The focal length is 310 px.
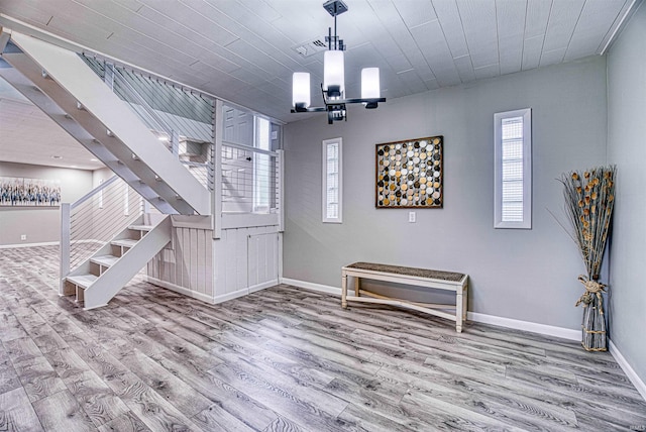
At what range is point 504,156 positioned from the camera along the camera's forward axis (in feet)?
10.2

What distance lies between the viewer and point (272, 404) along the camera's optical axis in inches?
75.3

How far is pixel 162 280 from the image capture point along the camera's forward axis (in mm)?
4660

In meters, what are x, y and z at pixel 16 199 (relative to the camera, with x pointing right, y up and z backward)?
(-8.58, 0.47, -8.71)

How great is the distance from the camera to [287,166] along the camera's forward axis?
478cm

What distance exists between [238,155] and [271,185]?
0.91 meters

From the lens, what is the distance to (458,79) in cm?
321

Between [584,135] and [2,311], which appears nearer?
[584,135]

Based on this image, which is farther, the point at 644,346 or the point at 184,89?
the point at 184,89

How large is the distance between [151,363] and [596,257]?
368 centimetres

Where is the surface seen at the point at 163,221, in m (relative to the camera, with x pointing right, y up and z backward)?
(-2.20, -0.08, -4.28)

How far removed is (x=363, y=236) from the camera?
4.03m

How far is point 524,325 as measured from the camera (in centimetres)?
304

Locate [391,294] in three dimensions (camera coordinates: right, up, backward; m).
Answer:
(0.83, -0.96, -3.80)

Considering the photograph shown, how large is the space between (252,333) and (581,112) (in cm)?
363

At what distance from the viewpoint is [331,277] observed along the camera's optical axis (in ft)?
14.2

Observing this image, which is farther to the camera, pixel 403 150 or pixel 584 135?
pixel 403 150

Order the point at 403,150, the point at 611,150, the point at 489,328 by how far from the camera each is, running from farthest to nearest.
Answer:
the point at 403,150, the point at 489,328, the point at 611,150

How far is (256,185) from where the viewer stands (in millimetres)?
4910

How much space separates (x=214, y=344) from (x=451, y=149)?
308 cm

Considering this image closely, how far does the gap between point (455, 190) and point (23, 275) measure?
22.7 ft

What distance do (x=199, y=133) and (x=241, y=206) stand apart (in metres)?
1.79

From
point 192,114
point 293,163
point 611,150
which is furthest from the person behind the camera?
point 192,114
